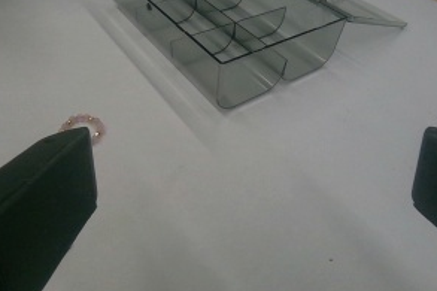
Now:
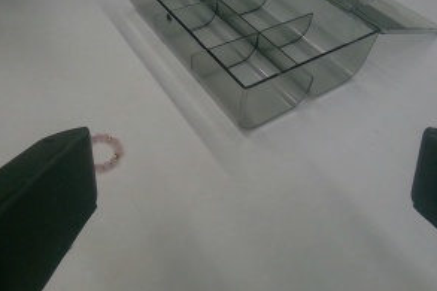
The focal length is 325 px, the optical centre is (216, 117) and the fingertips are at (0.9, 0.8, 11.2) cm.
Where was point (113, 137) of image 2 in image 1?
[94, 117]
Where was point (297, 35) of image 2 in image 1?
[272, 28]
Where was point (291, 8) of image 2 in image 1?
[266, 6]
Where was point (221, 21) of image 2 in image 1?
[200, 16]
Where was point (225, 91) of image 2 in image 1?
[204, 76]
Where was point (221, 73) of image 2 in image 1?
[200, 59]
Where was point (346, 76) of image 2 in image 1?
[319, 63]
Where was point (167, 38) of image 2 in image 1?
[148, 31]
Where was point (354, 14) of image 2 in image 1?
[323, 4]
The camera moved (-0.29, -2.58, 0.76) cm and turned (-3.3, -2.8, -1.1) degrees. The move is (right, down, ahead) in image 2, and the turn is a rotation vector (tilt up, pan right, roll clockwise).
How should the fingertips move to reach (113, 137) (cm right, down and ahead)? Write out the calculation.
In image 1: (94, 117)
Lens distortion: small
Corrected for the turn = (94, 117) rotated by (3.3, 2.8, 1.1) degrees = (112, 96)
Parallax in y = 96 - 137 = -41 px
Pixels from centre = 96 - 117 = -21 px
Depth = (focal length · move down - pixels from centre · move ahead) / parallax = (325 · (-2.58) - (-21) · 0.76) / (-41) = (-838.5 - (-15.96)) / (-41) = -822.54 / (-41) = 20.1 cm
Right of the camera = (x - centre x) · depth / focal length = (113 - 216) · 20.1 / 325 = -6.4 cm
Down from the camera = (y - centre y) · depth / focal length = (137 - 117) · 20.1 / 325 = 1.2 cm
Offset = (right, down, depth) - fingertips = (-6.4, 1.2, 20.1) - (0.9, 0.8, 11.2) = (-7.3, 0.4, 8.9) cm
Between the fingers? no
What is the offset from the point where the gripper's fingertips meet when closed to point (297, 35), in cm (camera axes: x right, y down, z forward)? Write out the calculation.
In image 1: (272, 28)
Lens distortion: small
Corrected for the turn = (272, 28) rotated by (3.3, 2.8, 1.1) degrees = (292, 8)
Parallax in y = 8 - 35 = -27 px
Pixels from centre = 8 - 117 = -109 px
Depth = (focal length · move down - pixels from centre · move ahead) / parallax = (325 · (-2.58) - (-109) · 0.76) / (-27) = (-838.5 - (-82.84)) / (-27) = -755.66 / (-27) = 28.0 cm
Right of the camera = (x - centre x) · depth / focal length = (297 - 216) · 28.0 / 325 = 7.0 cm
Down from the camera = (y - centre y) · depth / focal length = (35 - 117) · 28.0 / 325 = -7.1 cm
Offset = (right, down, depth) - fingertips = (7.0, -7.1, 28.0) - (0.9, 0.8, 11.2) = (6.1, -7.9, 16.8) cm
Between the fingers? no
